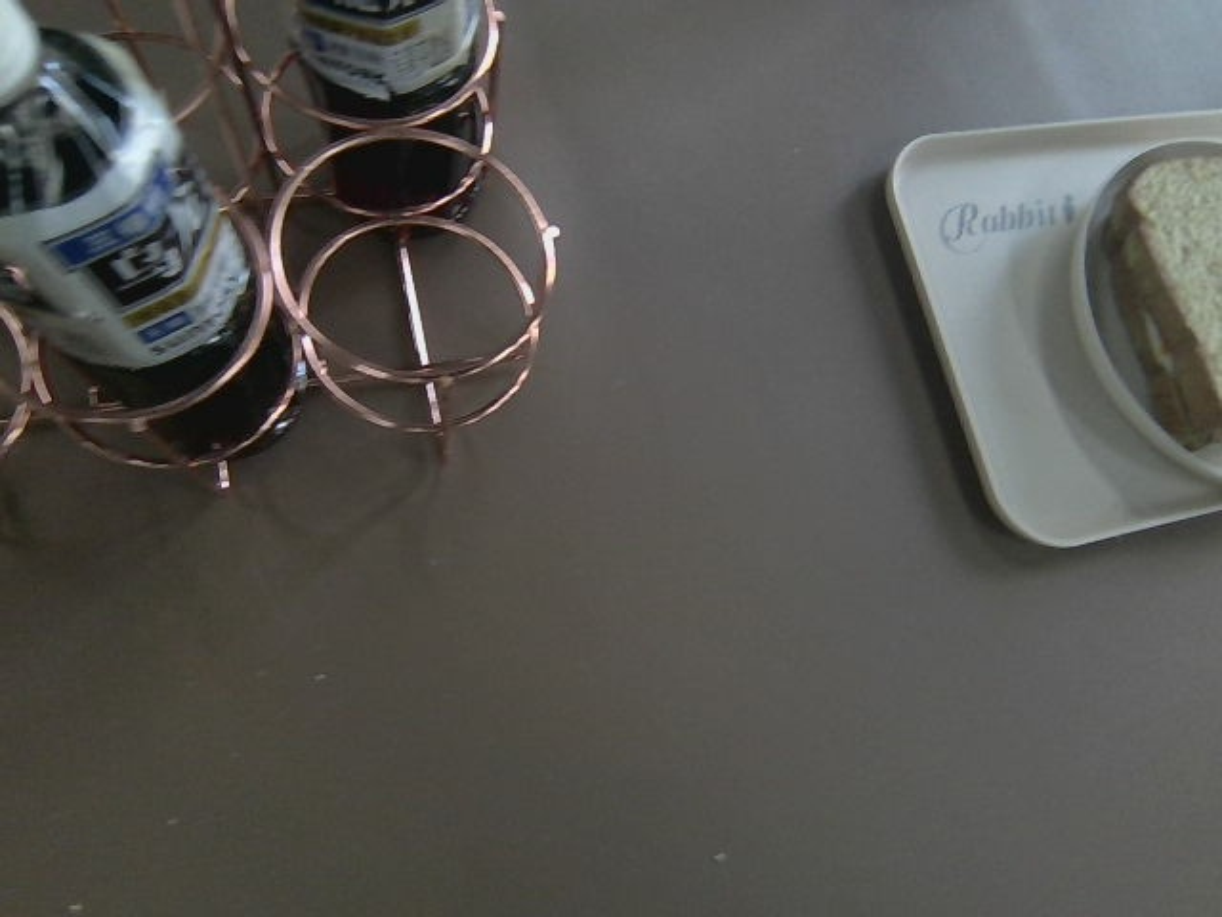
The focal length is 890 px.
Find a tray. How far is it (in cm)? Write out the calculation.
Location: (990, 205)
Edges: (1052, 124), (1087, 543)
Size in the image = sqrt((1087 - 1052)**2 + (543 - 124)**2) = 420 px
Actual size ~ 21.7 cm
Distance from the camera = focal length * actual size / size in the image = 890 * 21.7 / 420 = 46.0 cm
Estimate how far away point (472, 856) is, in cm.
41.3
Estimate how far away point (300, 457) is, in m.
0.423
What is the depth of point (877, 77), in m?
0.454
